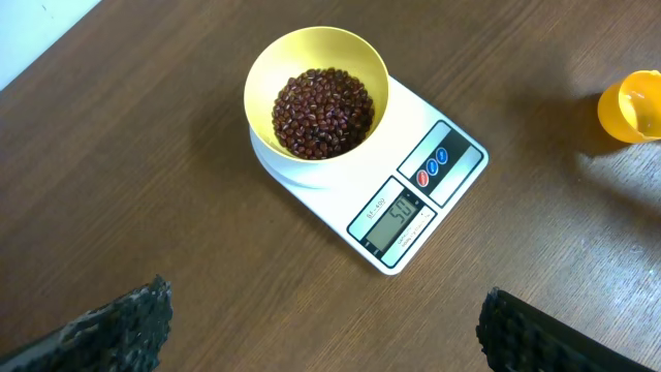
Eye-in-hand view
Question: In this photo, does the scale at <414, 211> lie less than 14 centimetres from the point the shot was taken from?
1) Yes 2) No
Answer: 2

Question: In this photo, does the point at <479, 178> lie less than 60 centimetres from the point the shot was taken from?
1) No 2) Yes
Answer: 2

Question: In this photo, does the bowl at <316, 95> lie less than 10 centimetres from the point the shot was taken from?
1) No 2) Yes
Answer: 1

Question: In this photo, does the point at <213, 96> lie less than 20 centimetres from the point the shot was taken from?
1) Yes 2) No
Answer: 2

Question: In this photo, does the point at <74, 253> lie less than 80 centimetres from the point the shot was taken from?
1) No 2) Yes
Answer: 2

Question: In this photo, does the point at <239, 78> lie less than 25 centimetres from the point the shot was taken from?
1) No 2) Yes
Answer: 1

